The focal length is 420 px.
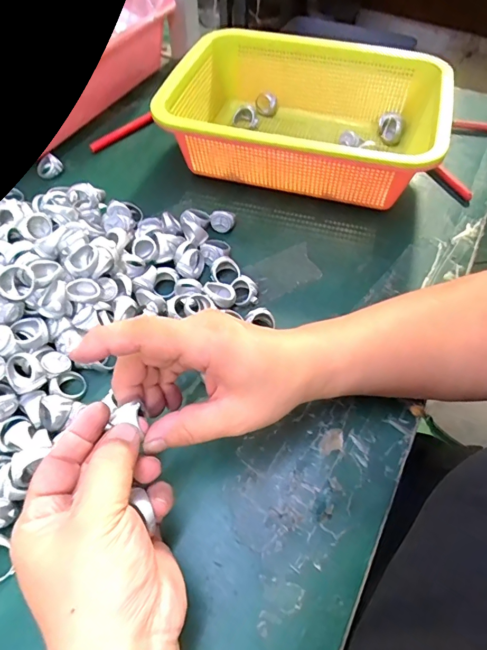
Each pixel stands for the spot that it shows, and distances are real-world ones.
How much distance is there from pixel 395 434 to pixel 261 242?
0.207 metres

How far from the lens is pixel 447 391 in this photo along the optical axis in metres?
0.277

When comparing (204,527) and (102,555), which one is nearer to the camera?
(102,555)

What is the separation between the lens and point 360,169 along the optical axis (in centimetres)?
36.3

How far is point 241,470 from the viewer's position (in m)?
0.278

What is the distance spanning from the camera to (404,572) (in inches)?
7.51

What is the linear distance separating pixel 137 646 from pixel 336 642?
0.118 m

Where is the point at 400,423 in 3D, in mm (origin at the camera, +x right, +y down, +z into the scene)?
(111, 69, 294)

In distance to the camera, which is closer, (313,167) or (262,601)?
(262,601)

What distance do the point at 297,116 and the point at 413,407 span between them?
0.360m

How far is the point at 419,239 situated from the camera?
1.296 feet

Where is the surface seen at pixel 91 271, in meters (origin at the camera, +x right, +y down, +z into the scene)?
(-0.117, -0.041, 0.319)

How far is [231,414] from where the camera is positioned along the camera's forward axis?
22.7 centimetres

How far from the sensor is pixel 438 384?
27.2 cm

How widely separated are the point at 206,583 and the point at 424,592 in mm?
125

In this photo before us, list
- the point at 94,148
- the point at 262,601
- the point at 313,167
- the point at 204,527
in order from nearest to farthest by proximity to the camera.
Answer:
1. the point at 262,601
2. the point at 204,527
3. the point at 313,167
4. the point at 94,148

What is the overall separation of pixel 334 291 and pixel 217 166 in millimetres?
176

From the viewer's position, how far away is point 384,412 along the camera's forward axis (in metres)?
0.299

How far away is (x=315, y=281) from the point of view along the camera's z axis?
0.368 meters

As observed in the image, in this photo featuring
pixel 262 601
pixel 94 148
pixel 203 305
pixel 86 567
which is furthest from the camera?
pixel 94 148

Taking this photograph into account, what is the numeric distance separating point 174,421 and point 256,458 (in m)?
0.080

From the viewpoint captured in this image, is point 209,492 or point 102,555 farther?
point 209,492

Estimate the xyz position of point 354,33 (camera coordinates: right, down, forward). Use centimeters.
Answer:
(44.2, -116.3, 166.6)
